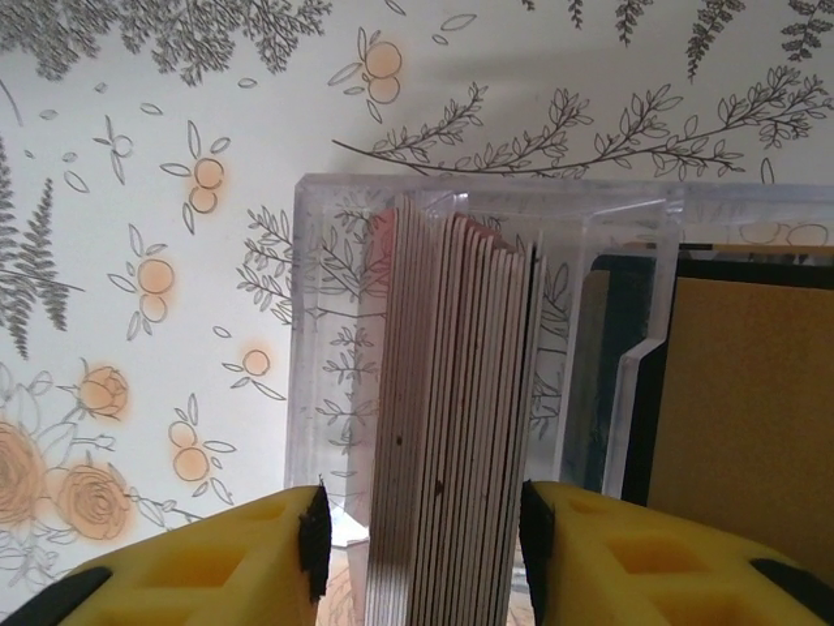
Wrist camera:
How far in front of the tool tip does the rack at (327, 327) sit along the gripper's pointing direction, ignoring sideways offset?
roughly 0.064 m
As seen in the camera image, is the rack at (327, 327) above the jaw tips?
yes
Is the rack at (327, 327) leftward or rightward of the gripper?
left
